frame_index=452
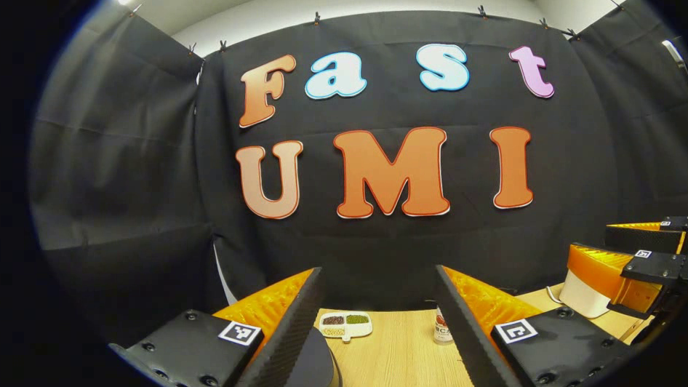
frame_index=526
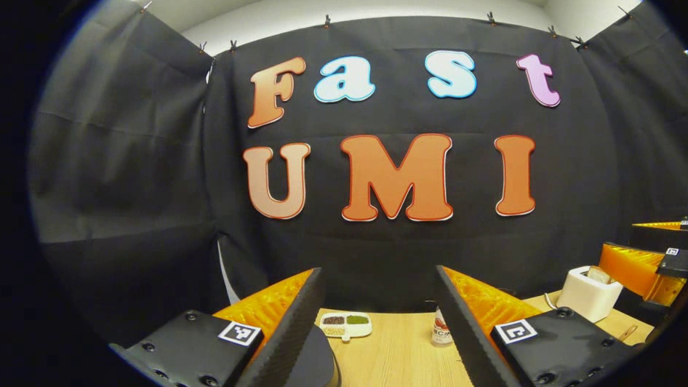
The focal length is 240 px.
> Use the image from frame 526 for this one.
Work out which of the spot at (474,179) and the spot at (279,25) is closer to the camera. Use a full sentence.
Between the spot at (474,179) and the spot at (279,25), the one that comes first in depth is the spot at (474,179).
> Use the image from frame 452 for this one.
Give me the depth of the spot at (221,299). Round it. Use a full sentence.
Seen from the camera, the spot at (221,299) lies at a depth of 99 centimeters.
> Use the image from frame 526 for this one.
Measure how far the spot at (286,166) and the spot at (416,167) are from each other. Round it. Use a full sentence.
The spot at (286,166) and the spot at (416,167) are 49 centimeters apart.
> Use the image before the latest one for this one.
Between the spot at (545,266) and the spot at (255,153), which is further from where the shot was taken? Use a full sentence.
Of the spot at (255,153) and the spot at (545,266), the one with the larger depth is the spot at (255,153).
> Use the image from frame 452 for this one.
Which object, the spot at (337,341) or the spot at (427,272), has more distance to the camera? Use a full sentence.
Between the spot at (337,341) and the spot at (427,272), the object deeper in the scene is the spot at (427,272).
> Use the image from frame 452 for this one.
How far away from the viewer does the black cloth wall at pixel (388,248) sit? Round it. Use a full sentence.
Along the camera's viewing axis, the black cloth wall at pixel (388,248) is 74 centimeters out.
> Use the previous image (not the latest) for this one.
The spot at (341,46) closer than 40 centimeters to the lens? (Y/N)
N
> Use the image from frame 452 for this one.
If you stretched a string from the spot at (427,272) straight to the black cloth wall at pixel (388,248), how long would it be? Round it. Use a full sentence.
distance from the spot at (427,272) to the black cloth wall at pixel (388,248) is roughly 17 centimeters
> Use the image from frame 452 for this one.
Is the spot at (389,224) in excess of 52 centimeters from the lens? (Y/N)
Y
